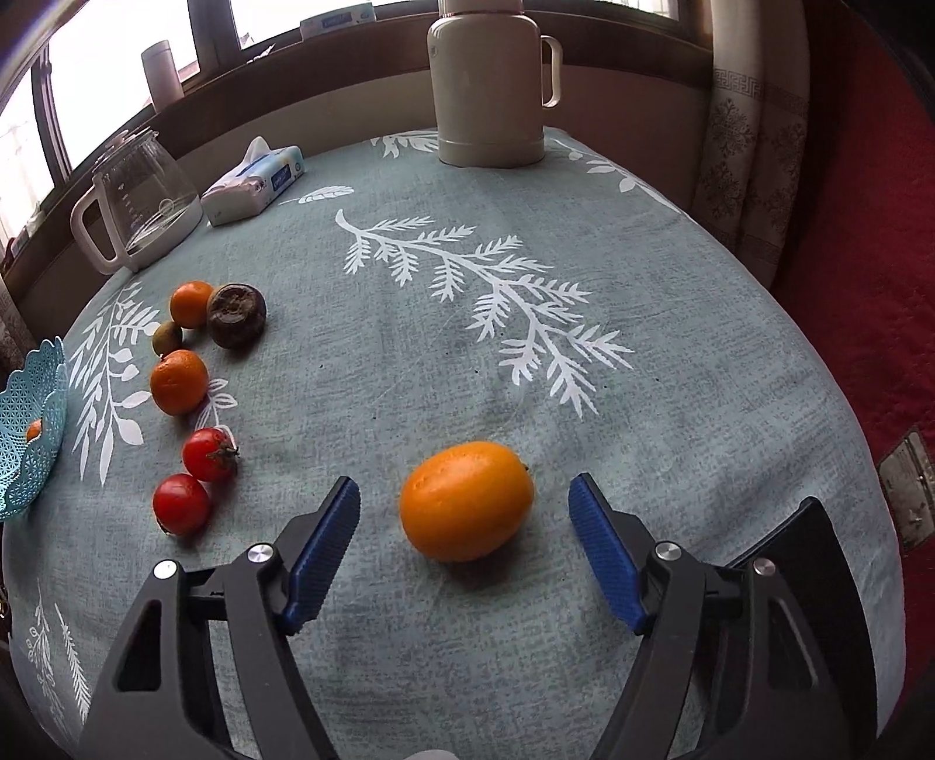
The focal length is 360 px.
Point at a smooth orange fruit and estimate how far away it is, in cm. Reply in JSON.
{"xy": [466, 500], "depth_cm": 10.0}
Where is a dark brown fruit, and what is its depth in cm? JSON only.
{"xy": [235, 307], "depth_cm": 19.0}
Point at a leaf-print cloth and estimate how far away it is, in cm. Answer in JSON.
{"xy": [547, 310], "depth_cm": 18.7}
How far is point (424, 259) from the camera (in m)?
0.227
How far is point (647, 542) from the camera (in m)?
0.077
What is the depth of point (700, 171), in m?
0.632
